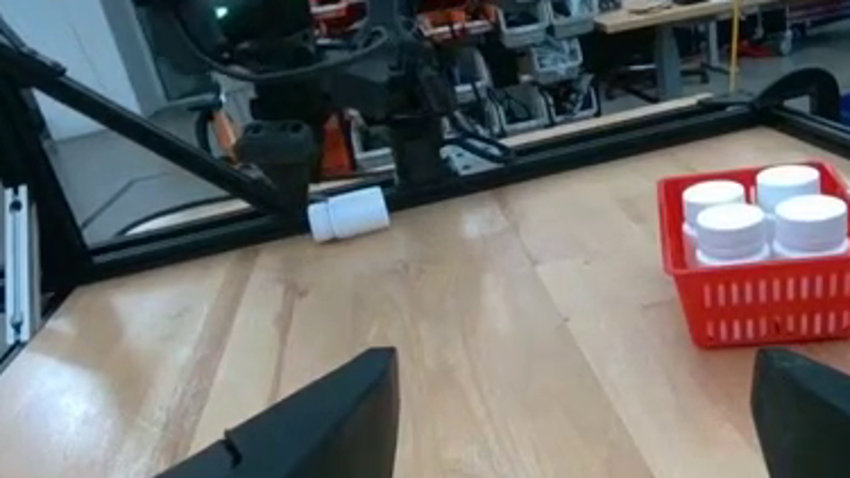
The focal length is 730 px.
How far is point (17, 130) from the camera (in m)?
0.659
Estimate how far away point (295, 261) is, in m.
0.672
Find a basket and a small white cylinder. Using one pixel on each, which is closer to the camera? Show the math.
Basket: at (774, 302), depth ≈ 39.3 cm
Small white cylinder: at (350, 214), depth ≈ 69.7 cm
Comparison: 39.3 < 69.7
Answer: basket
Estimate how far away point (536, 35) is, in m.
2.202
